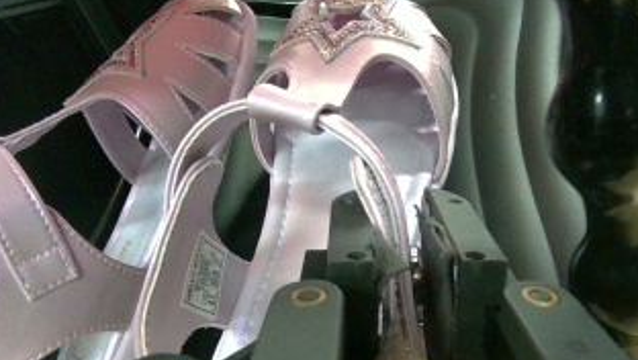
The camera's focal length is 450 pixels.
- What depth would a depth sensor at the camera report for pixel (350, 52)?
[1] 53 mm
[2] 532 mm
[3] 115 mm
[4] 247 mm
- 3
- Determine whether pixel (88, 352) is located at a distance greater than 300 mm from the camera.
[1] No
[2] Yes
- 1
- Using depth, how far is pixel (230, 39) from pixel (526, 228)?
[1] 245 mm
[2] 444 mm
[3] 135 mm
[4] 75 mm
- 3
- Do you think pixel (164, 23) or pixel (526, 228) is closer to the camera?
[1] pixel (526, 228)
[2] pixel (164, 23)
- 1
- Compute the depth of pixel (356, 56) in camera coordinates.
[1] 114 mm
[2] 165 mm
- 1
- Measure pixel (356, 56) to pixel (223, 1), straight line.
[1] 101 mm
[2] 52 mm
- 1
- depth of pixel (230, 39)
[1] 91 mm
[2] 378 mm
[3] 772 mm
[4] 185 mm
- 4
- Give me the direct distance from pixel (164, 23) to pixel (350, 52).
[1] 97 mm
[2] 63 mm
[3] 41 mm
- 1
